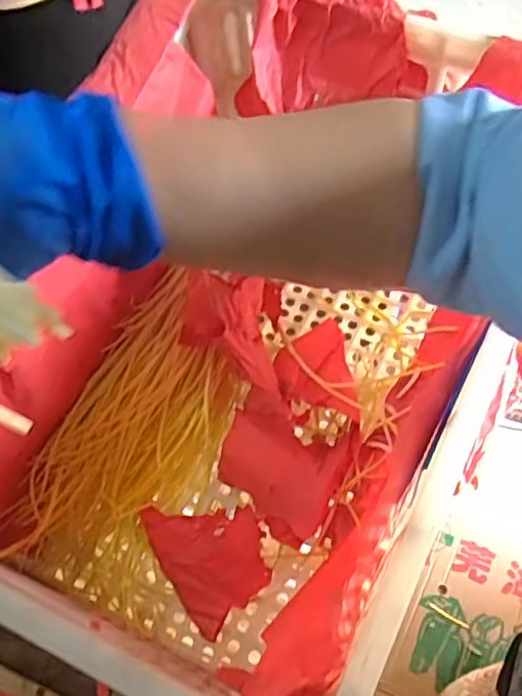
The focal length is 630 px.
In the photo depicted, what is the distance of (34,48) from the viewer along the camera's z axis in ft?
2.945

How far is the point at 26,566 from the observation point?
67.2 cm

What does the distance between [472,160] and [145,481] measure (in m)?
0.500

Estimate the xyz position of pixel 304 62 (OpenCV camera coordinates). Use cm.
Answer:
(4.6, -28.0, 65.8)

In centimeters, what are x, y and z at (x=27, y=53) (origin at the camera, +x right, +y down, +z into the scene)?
(-31.1, -38.9, 90.6)

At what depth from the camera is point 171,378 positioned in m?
0.708

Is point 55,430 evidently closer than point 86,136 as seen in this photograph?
No

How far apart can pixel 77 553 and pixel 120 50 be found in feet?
1.600

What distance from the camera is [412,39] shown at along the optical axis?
615 mm

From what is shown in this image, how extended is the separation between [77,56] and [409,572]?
2.744 feet

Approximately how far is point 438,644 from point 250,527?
27.11 inches

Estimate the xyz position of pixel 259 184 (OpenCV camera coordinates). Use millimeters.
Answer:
(0, -69, 284)

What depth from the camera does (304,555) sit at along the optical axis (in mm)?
665

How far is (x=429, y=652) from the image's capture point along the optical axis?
1128 millimetres

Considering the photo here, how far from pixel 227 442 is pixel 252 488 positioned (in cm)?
6.2

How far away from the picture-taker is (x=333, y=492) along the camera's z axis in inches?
26.75

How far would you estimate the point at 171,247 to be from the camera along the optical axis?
0.936 feet

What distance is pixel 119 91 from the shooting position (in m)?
0.593

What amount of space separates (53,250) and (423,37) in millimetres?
484
